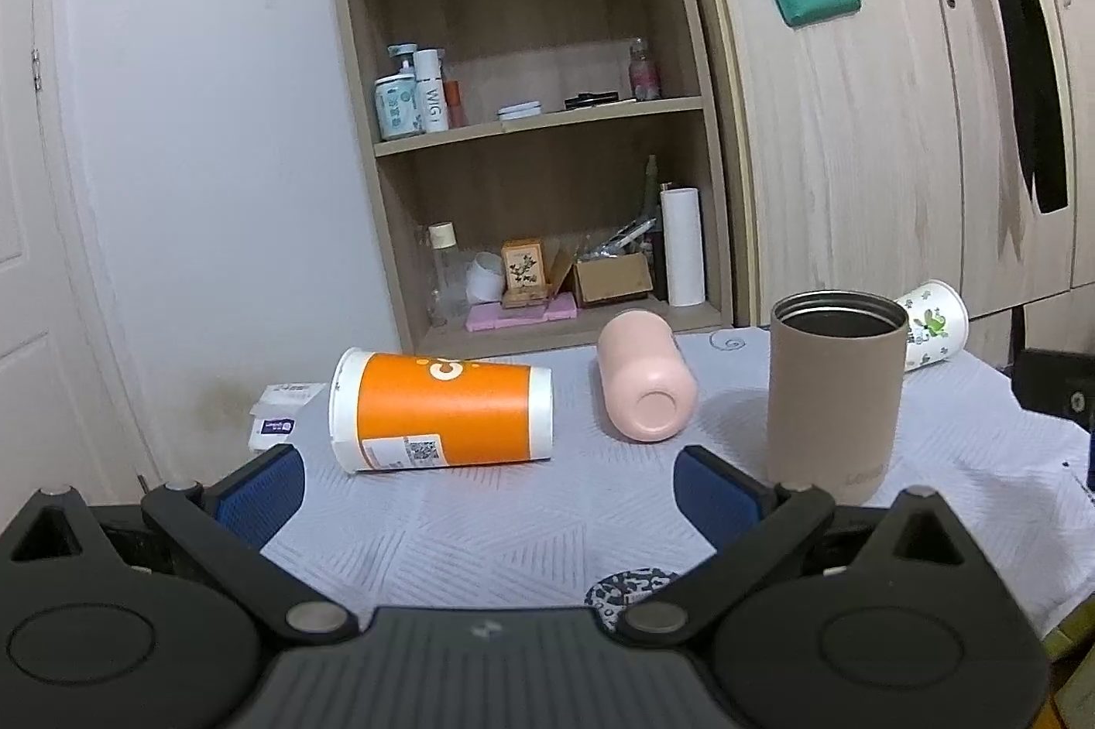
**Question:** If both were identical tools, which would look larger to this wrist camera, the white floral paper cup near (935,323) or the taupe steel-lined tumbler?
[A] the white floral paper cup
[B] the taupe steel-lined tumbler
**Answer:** [B] the taupe steel-lined tumbler

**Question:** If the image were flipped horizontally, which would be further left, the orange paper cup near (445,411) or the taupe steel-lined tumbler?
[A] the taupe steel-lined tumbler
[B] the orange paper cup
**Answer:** [A] the taupe steel-lined tumbler

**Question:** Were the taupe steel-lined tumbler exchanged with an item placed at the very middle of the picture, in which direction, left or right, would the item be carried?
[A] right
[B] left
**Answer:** [A] right

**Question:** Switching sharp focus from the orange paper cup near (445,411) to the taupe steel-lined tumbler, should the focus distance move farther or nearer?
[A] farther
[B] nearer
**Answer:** [B] nearer

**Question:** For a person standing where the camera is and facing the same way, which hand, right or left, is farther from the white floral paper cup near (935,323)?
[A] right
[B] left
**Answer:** [B] left

